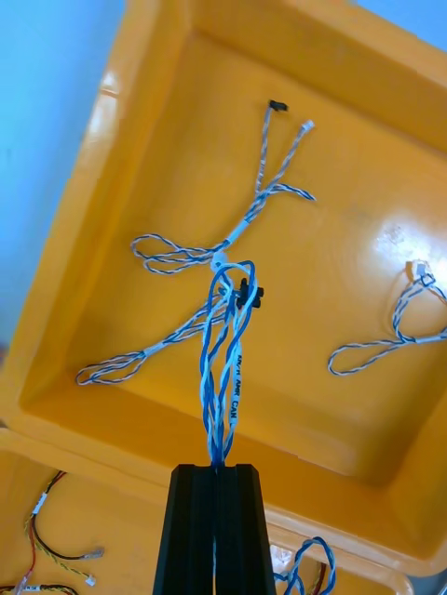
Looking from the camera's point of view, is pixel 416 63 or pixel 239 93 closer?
pixel 416 63

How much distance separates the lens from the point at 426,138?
259 millimetres

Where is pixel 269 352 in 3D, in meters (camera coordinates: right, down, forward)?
(0.043, 0.045, 0.296)

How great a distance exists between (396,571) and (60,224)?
33.2cm

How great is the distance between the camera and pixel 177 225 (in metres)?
0.27

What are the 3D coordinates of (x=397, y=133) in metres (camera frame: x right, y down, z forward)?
(0.131, -0.118, 0.262)

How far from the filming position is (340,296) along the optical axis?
28.7 centimetres

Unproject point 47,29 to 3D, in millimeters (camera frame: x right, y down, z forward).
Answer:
(-113, -181, 245)

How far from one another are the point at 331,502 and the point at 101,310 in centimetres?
23.3

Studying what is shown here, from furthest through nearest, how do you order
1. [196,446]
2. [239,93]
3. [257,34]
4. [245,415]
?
[245,415] → [196,446] → [239,93] → [257,34]

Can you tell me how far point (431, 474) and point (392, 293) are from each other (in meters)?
0.15

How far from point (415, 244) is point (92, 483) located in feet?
1.09

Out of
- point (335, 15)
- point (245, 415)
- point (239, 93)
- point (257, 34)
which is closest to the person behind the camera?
point (335, 15)

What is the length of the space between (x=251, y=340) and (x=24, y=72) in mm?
253

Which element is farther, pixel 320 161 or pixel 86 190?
pixel 320 161

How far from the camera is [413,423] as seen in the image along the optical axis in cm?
31.2

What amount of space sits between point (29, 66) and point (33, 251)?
12.8 centimetres

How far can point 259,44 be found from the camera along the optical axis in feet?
0.78

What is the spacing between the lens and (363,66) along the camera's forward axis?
0.22 metres

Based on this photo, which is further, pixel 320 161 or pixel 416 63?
pixel 320 161

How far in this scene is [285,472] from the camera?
29.4 centimetres

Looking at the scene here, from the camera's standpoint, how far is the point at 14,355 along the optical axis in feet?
0.74

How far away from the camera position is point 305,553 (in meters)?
0.26
